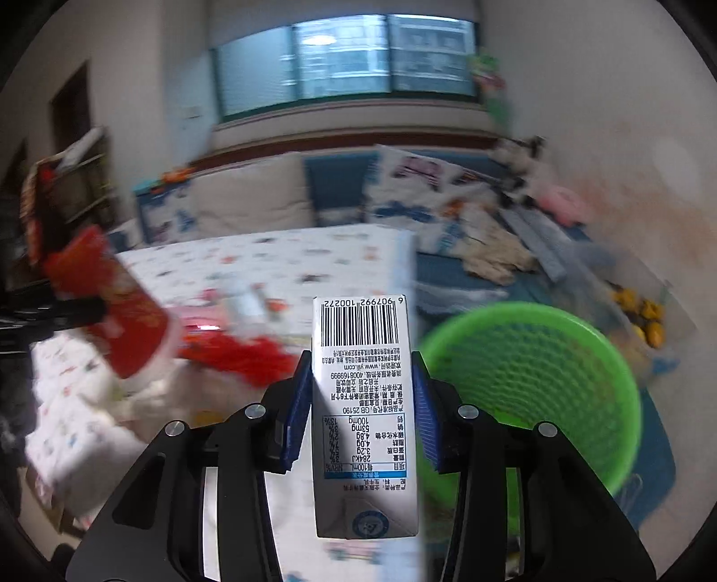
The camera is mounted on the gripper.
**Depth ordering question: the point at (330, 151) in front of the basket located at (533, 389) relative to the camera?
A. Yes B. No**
B.

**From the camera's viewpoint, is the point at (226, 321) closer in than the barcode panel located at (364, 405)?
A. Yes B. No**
B.

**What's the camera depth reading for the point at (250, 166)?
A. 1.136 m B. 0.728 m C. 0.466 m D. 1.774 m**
A.

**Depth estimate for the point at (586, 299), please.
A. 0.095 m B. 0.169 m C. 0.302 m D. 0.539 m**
D.

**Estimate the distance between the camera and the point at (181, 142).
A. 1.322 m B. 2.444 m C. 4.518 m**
A.

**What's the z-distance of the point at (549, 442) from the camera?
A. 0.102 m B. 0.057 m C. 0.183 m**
B.

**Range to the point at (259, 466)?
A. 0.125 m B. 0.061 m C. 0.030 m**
B.

